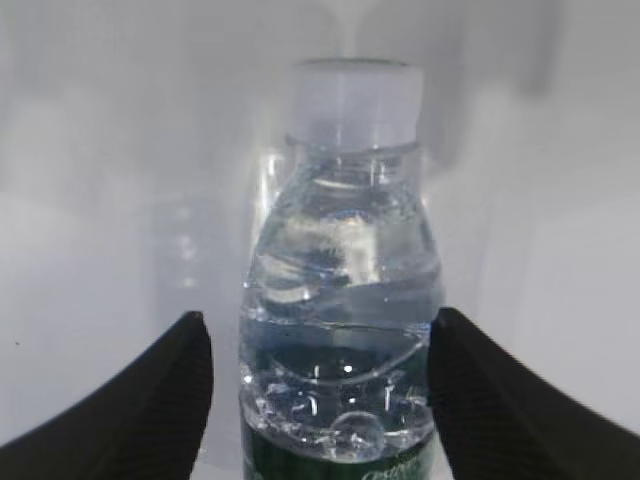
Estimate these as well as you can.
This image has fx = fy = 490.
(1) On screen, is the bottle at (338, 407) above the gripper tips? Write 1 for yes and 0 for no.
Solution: 0
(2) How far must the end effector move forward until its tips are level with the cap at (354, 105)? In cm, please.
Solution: 4.3
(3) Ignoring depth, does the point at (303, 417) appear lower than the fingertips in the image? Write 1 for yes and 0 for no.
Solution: 1
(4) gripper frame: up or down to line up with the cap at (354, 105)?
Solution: up
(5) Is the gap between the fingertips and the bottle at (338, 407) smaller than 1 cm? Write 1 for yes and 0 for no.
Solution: 0
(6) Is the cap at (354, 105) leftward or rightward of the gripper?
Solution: right
